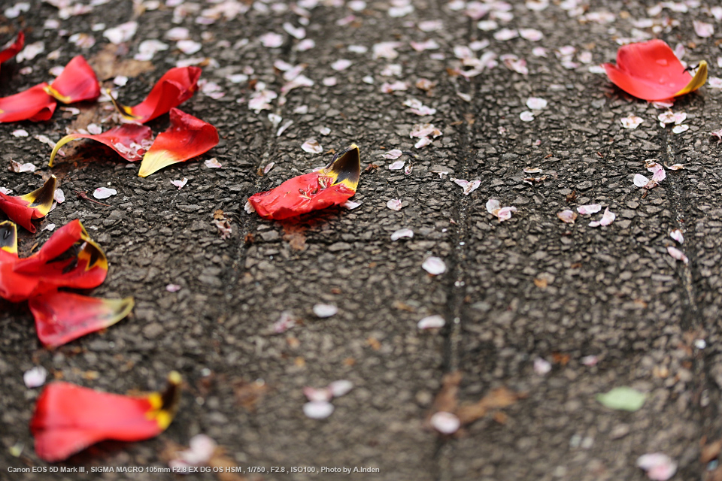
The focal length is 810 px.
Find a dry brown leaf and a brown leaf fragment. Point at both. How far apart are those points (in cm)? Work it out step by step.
Dry brown leaf: at (116, 65), depth ≈ 57.4 cm
Brown leaf fragment: at (486, 404), depth ≈ 37.9 cm
Gap across the image ≈ 30.5 cm
Depth gap = 57.4 - 37.9 = 19.5 cm
Total distance = √(gap across the image² + depth gap²) = √(30.5² + 19.5²) = 36.2 cm
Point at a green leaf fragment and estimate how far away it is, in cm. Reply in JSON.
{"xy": [623, 399], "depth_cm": 37.8}
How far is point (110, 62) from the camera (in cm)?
57.8
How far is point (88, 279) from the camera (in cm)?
42.1
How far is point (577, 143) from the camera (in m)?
0.498
